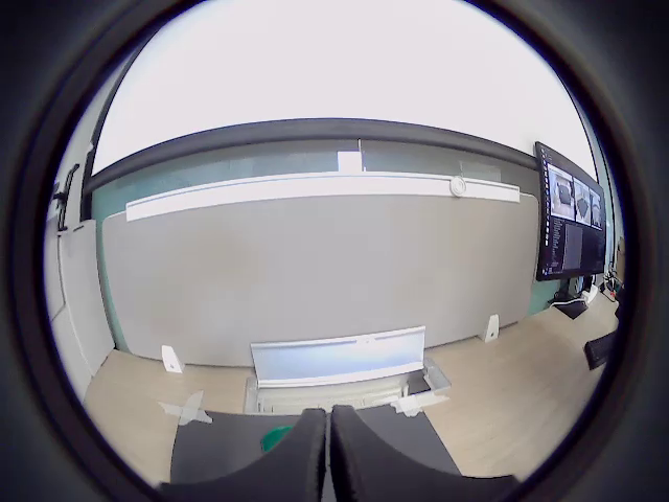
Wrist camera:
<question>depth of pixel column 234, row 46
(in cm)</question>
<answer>About 33.9 cm from the camera.</answer>
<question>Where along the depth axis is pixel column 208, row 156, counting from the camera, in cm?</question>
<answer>I'd estimate 40.4 cm.</answer>
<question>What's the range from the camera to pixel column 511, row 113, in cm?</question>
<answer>Somewhere near 46.2 cm.</answer>
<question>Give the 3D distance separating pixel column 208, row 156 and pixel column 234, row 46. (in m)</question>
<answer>They're about 0.243 m apart.</answer>
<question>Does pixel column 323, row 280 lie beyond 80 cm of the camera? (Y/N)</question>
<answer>N.</answer>
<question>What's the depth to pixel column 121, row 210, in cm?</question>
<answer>The camera is 38.7 cm from pixel column 121, row 210.</answer>
